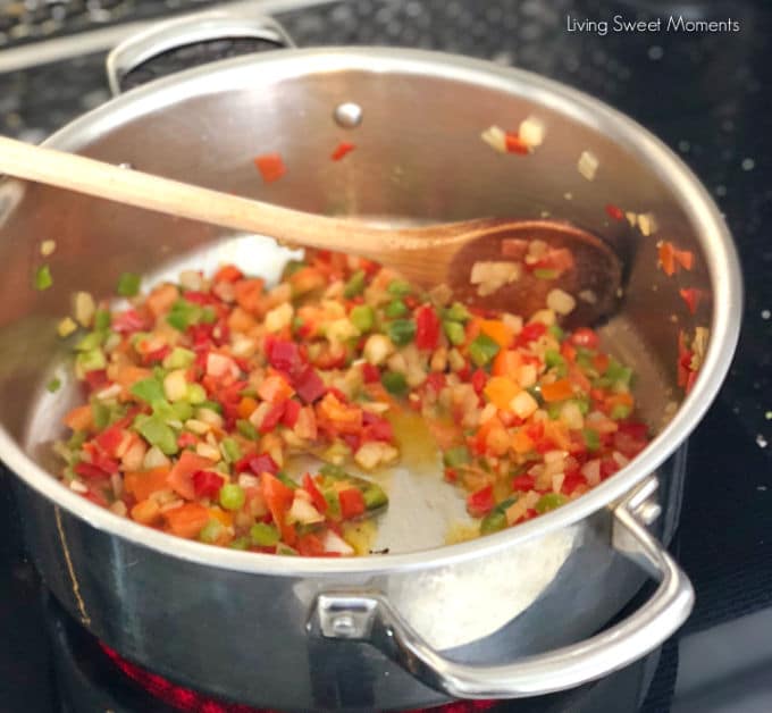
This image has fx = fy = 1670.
[INFO] point-to-point distance the pan handle @ (x=539, y=665)–the diced orange pepper @ (x=186, y=474): 18.6 cm
[INFO] distance camera to the diced orange pepper @ (x=186, y=474): 61.6 cm
[INFO] distance from camera to the pan handle @ (x=539, y=665): 47.9 cm
[INFO] the pan handle @ (x=539, y=665) span: 11.1 cm
